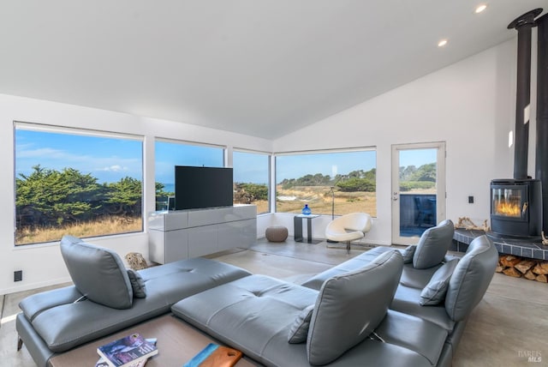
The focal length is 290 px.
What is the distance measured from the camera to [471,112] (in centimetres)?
488

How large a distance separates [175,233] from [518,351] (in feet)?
13.0

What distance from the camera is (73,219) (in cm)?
395

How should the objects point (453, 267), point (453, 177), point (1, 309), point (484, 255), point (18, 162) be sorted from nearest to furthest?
point (484, 255) → point (453, 267) → point (1, 309) → point (18, 162) → point (453, 177)

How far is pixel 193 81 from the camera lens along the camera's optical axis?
3.79 meters

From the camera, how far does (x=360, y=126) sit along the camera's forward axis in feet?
19.3

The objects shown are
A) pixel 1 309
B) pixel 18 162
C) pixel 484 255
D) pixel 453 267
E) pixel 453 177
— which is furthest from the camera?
pixel 453 177

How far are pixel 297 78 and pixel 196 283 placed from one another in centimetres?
318

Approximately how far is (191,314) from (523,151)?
15.9 feet

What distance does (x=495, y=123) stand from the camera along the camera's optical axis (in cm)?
471

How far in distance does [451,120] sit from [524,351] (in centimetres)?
390

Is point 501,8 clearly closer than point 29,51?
No

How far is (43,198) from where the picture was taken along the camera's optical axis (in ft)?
12.1

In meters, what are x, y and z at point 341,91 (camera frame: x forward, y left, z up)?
(5.03, -1.15, 1.58)

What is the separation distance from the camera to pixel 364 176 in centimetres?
598

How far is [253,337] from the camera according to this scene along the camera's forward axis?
5.16ft

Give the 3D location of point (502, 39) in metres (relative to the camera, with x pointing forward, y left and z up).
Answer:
(4.55, -3.55, 2.23)

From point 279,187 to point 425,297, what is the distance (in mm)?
5222

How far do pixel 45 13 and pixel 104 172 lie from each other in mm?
2351

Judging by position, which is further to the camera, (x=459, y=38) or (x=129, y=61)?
(x=459, y=38)

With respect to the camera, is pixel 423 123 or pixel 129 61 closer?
pixel 129 61

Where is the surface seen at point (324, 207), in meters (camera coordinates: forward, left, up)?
(6.49, -1.13, -0.52)

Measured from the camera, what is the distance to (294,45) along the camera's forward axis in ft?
11.4
